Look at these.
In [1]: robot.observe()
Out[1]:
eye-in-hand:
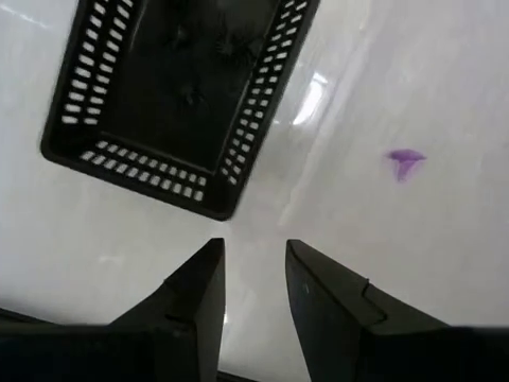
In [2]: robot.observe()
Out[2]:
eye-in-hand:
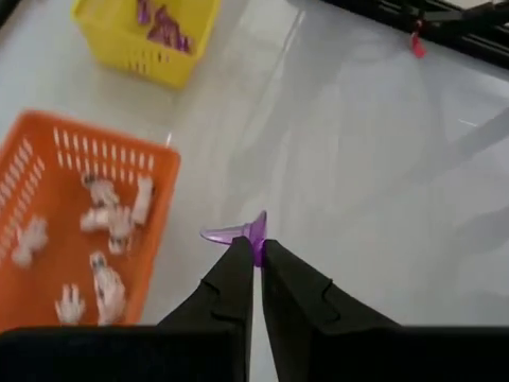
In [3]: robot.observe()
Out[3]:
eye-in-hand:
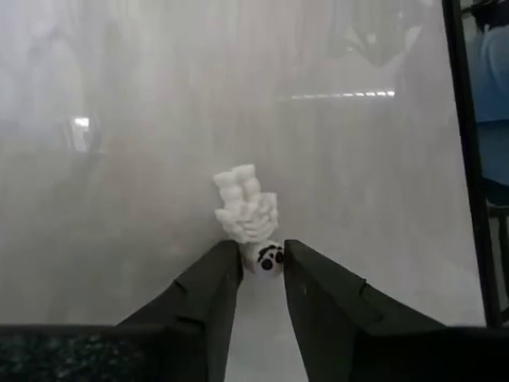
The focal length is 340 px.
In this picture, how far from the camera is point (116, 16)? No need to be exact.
4 inches.
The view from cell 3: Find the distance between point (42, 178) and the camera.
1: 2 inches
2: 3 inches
2
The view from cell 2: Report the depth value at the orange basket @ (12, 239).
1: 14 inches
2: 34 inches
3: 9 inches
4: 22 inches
3
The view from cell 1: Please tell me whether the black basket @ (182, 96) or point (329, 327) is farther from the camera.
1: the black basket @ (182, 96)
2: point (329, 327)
1
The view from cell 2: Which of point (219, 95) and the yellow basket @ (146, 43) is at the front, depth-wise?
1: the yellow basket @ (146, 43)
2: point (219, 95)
1
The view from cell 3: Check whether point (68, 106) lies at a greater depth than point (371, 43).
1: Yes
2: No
2
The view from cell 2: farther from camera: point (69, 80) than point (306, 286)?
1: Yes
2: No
1
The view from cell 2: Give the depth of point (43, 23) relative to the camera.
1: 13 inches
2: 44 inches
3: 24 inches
1
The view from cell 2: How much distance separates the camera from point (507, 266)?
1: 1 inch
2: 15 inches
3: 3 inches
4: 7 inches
2
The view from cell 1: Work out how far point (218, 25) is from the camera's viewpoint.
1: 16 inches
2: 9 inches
2
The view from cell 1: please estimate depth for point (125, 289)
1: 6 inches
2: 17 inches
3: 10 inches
3
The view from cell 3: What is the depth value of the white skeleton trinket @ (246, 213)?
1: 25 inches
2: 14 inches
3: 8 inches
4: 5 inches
4
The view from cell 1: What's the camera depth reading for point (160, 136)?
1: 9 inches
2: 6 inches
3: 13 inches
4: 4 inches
1
